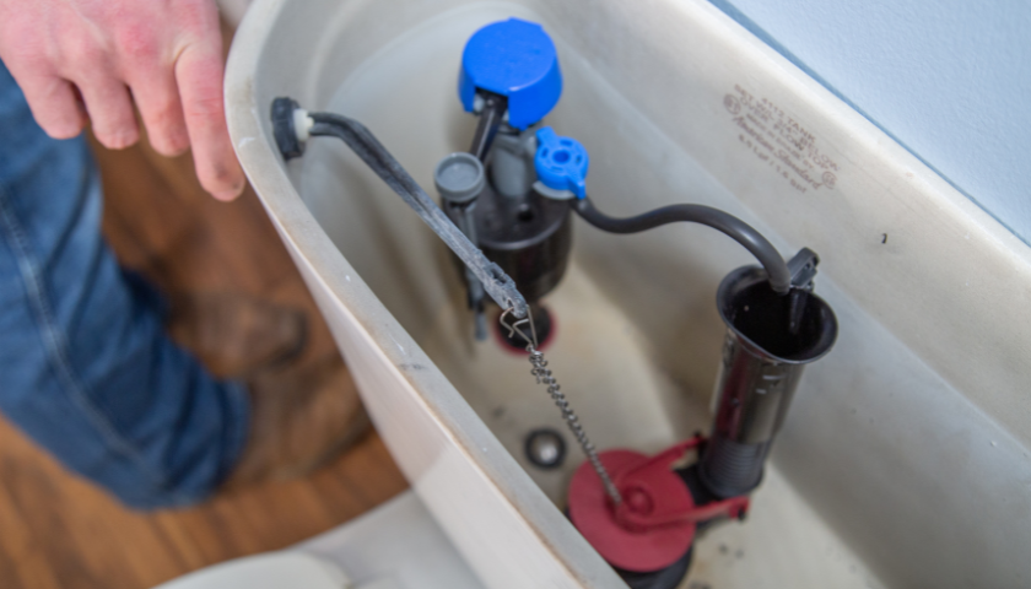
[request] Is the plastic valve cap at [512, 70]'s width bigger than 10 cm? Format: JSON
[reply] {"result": false}
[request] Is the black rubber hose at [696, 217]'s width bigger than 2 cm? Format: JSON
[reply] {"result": false}
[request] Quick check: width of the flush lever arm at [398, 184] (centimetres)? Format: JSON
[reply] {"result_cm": 1.3}
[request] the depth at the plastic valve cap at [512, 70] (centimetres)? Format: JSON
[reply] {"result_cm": 54.8}
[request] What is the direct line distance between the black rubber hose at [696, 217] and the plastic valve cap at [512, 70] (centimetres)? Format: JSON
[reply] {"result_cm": 14.6}
